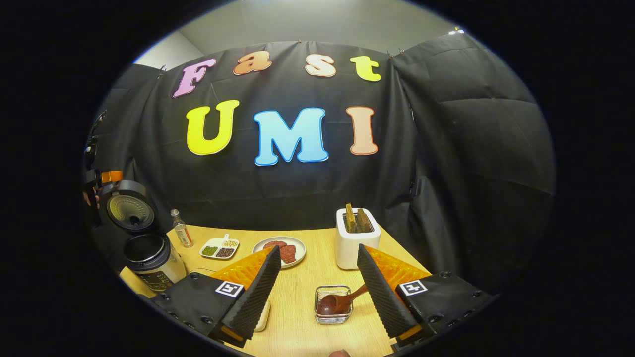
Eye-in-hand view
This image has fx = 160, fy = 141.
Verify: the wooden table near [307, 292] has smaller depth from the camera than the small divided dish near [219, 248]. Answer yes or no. yes
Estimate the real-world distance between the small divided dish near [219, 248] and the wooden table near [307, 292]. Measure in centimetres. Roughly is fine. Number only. 41
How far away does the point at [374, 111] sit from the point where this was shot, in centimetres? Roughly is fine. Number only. 86
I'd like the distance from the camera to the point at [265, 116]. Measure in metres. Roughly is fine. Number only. 0.73
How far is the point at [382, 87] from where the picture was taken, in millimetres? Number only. 852
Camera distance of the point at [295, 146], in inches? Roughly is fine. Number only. 31
